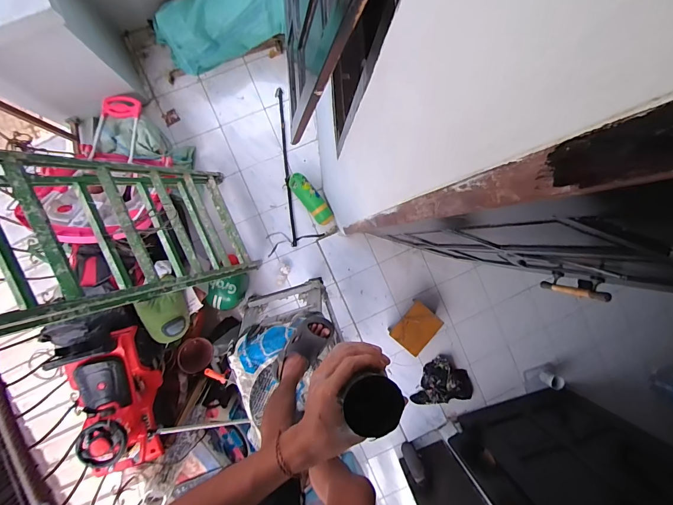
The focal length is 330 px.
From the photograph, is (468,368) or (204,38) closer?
(204,38)

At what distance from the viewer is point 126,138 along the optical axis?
5.852 ft

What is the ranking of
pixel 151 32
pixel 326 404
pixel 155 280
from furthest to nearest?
pixel 151 32 > pixel 155 280 > pixel 326 404

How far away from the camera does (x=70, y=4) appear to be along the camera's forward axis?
156.0 cm

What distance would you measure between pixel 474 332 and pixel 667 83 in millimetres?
2233

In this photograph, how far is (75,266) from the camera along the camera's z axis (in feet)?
4.855

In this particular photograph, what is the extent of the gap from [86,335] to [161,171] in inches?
31.22

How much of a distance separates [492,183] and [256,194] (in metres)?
1.850

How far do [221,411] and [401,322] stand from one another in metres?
1.127

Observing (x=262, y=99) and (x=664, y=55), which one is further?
(x=262, y=99)

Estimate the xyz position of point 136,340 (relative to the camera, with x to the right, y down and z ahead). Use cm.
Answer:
(-90.9, 39.9, 152.1)

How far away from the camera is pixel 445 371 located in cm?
210.0

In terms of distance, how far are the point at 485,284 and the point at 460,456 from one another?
1.040 meters

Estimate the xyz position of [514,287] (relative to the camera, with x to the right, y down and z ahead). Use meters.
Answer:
(1.195, 0.232, 2.244)

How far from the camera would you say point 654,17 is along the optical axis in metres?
0.215

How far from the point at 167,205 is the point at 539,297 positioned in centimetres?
228.3

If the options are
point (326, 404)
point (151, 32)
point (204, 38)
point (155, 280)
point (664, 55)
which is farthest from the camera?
point (151, 32)

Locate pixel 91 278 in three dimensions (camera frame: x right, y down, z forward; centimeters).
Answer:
(-110.9, 11.9, 151.9)

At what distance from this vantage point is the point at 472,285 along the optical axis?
222.2 centimetres

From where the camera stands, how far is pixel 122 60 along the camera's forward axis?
1967mm

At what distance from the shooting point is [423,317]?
6.685 ft

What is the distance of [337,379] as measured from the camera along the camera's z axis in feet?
1.151
